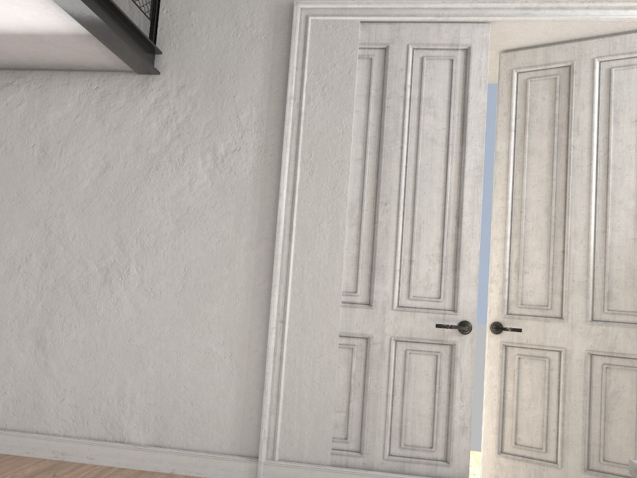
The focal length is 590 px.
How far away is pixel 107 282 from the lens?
3.68 metres

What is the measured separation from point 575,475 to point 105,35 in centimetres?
364

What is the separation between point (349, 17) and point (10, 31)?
1.96 metres

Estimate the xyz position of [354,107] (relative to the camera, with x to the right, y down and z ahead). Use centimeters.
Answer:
(22, -81, 362)

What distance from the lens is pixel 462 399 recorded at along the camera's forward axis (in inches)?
131

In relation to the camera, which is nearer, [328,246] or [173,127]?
[328,246]

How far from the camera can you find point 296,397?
343 centimetres

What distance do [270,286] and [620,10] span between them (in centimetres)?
261

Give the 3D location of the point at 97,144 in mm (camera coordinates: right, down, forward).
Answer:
(-1425, -610, 3794)

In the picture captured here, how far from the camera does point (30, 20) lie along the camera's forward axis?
3152mm

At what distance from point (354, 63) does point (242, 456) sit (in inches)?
96.9

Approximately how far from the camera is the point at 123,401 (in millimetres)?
3582

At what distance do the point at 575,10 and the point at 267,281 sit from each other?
2422 millimetres

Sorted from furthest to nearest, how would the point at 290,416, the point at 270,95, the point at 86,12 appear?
the point at 270,95
the point at 290,416
the point at 86,12

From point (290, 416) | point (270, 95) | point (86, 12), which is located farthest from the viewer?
point (270, 95)

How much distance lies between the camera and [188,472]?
11.3ft

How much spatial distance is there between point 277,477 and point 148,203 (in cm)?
183

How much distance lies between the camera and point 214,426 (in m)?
3.48

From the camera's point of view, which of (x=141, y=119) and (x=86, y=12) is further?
(x=141, y=119)

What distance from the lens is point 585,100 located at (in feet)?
11.8

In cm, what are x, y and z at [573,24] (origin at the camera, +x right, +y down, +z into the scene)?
(152, -128, 350)

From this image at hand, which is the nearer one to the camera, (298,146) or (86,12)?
(86,12)

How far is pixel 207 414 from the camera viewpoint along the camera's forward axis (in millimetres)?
3498
